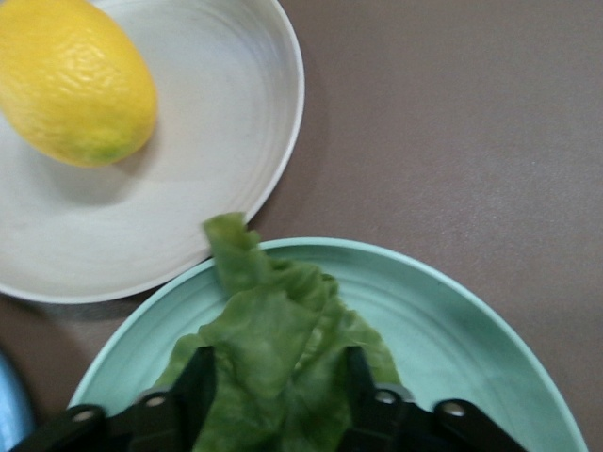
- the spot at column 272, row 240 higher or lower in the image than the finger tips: higher
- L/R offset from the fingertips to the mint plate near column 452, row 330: 7.3 cm right
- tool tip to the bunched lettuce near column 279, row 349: 2.5 cm
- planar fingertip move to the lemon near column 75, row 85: 7.7 cm left and 11.7 cm up
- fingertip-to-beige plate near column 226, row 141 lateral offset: 2.8 cm left
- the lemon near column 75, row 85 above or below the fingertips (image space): above
